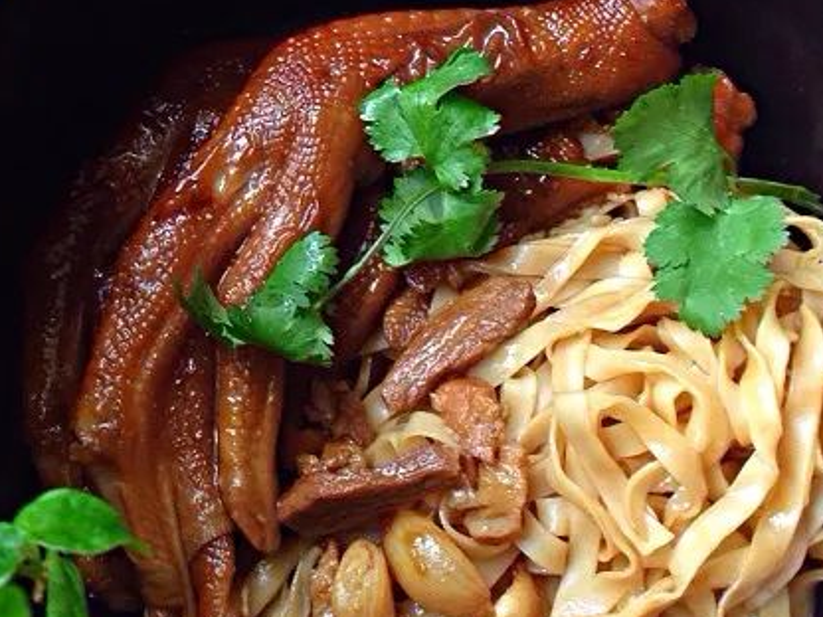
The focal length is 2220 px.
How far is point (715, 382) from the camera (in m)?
0.419
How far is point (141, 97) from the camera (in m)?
0.428
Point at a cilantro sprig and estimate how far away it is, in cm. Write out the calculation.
Position in the image: (465, 206)
Edges: (186, 289), (816, 194)
Apparent size = sqrt((816 - 186)^2 + (289 - 194)^2) = 637 px
Actual size: about 11.6 cm
Depth = focal length * actual size / apparent size = 2220 * 11.6 / 637 = 40.4 cm
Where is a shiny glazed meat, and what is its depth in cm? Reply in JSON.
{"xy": [293, 198], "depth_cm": 40.5}
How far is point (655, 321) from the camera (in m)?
0.428
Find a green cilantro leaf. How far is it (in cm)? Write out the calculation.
Position in the image: (275, 305)
Edges: (202, 329), (329, 287)
Apparent size = sqrt((329 - 202)^2 + (329 - 287)^2) = 134 px
Actual size: about 2.4 cm
Depth = focal length * actual size / apparent size = 2220 * 2.4 / 134 = 39.8 cm
